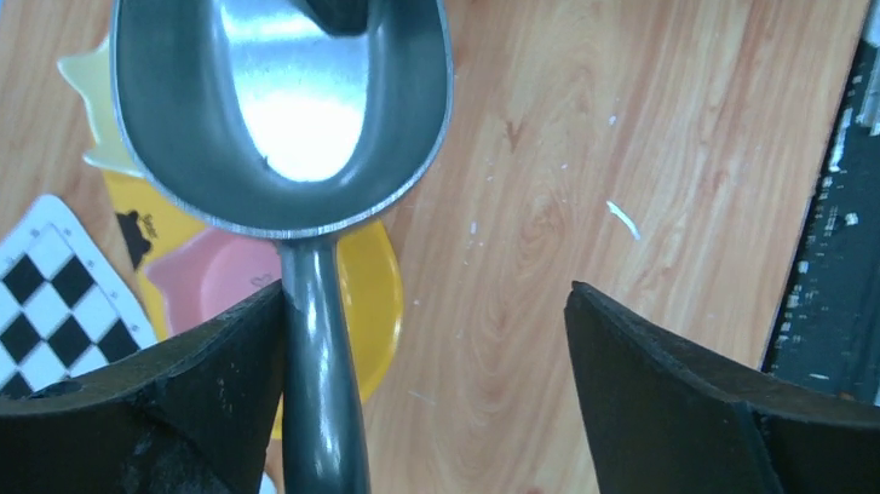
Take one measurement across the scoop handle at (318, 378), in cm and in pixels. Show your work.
True span ≈ 1.7 cm
Edges: (284, 380), (353, 376)
Span in pixels = √((353 − 284)² + (380 − 376)²) = 69 px
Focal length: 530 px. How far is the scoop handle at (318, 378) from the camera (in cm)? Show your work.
Depth = focal length × true span / span in pixels = 530 × 1.7 / 69 = 13.1 cm
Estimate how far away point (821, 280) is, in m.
0.34
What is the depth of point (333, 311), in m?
0.13
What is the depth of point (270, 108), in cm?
15.7
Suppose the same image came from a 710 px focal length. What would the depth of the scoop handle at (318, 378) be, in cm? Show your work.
Depth = focal length × true span / span in pixels = 710 × 1.7 / 69 = 17.5 cm
